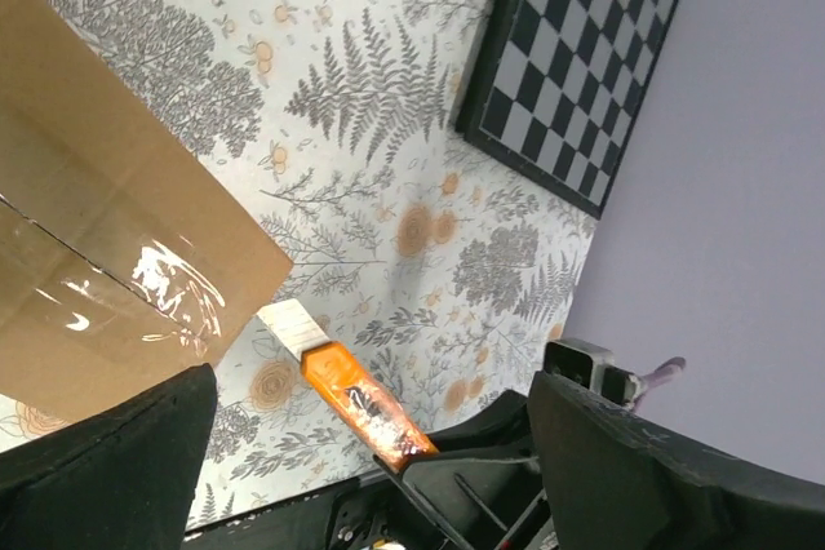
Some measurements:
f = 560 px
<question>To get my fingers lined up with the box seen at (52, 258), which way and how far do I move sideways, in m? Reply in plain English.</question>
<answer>I need to move sideways to line up with the box seen at (52, 258), and the move is 0.094 metres to the left.</answer>
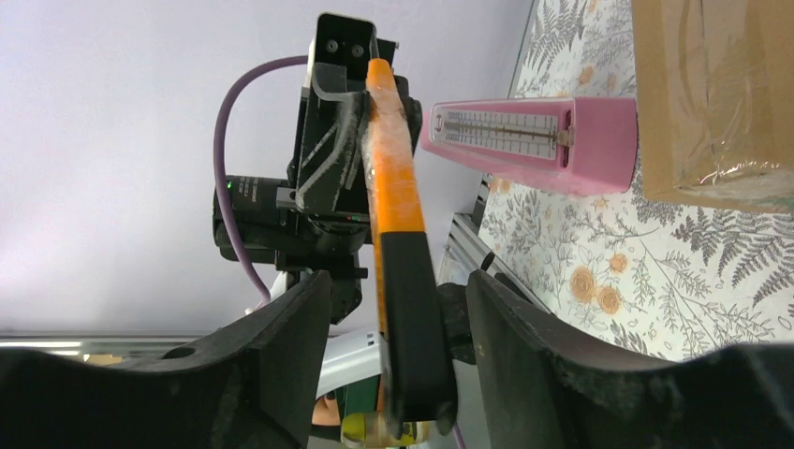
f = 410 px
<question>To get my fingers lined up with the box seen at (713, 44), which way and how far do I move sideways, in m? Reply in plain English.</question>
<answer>I need to move sideways to line up with the box seen at (713, 44), and the move is 0.158 metres to the right.</answer>
